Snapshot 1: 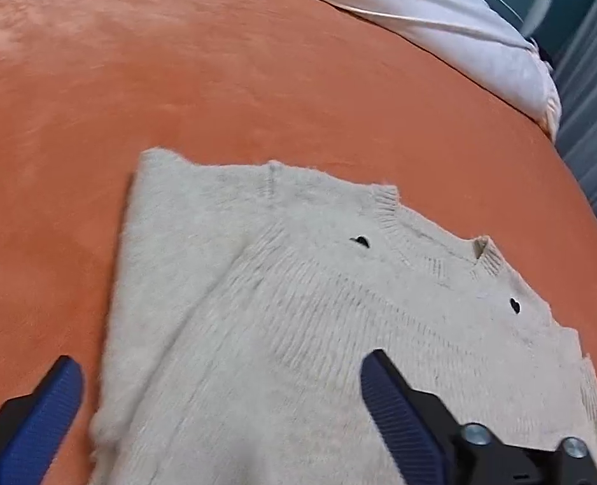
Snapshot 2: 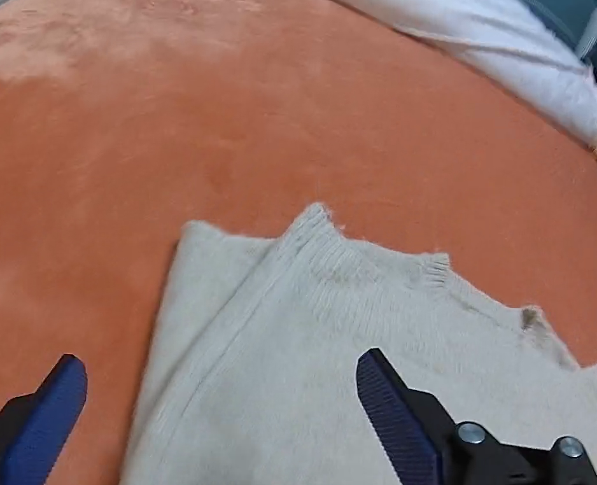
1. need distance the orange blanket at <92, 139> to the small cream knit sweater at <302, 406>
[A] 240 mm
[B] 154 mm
A
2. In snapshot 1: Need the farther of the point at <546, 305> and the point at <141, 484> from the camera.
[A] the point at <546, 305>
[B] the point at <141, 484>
A
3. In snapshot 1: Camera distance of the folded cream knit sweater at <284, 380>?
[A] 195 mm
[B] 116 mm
A
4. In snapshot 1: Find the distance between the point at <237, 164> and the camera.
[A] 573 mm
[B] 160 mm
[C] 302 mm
C
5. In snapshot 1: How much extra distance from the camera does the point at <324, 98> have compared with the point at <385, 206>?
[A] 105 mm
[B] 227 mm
A
